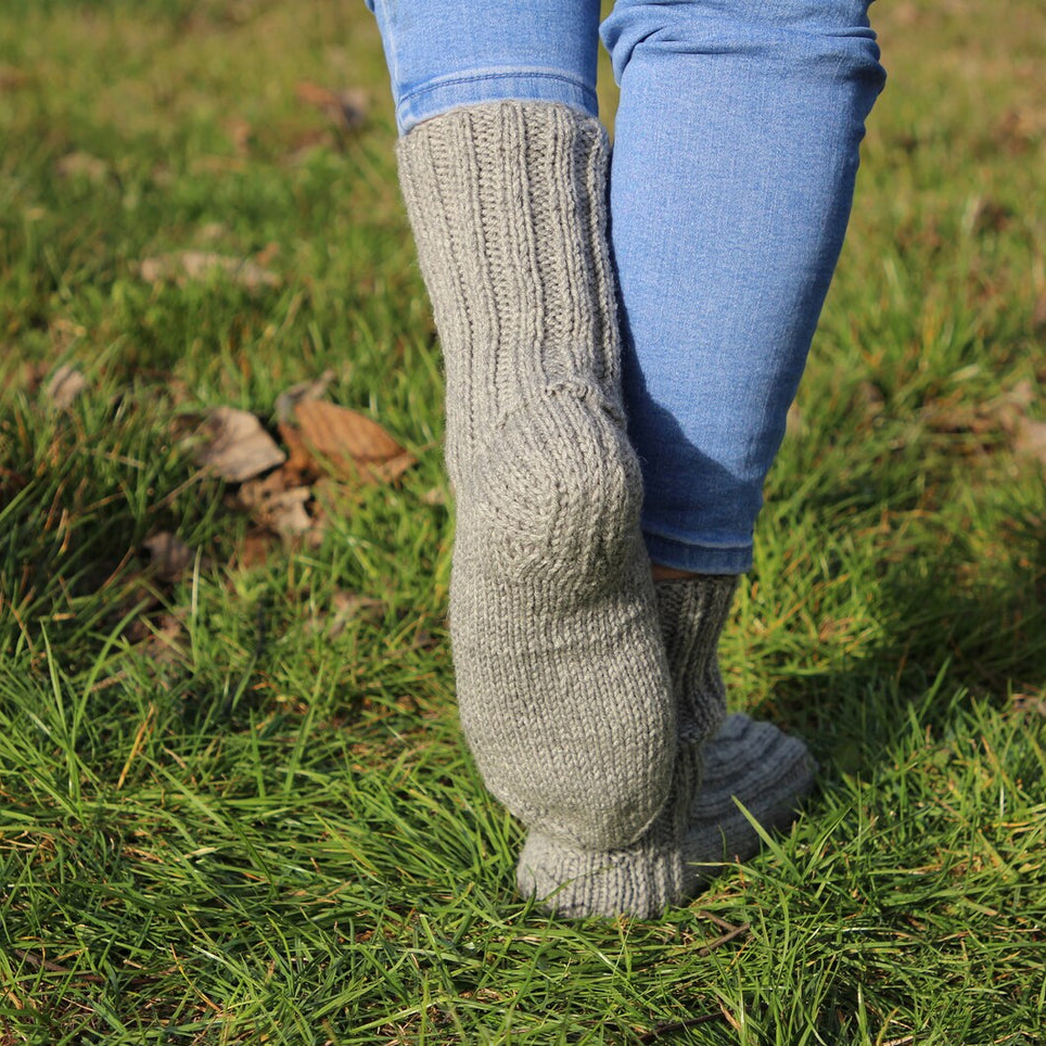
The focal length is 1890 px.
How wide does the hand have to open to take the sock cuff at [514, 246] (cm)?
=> 8.2 cm
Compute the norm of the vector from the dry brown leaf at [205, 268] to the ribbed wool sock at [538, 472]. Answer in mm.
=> 797 mm
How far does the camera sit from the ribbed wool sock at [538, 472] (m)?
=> 0.761 m
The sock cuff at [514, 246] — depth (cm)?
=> 82.3 cm
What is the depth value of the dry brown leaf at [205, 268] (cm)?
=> 148.9 cm
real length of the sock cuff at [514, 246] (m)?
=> 0.125 m
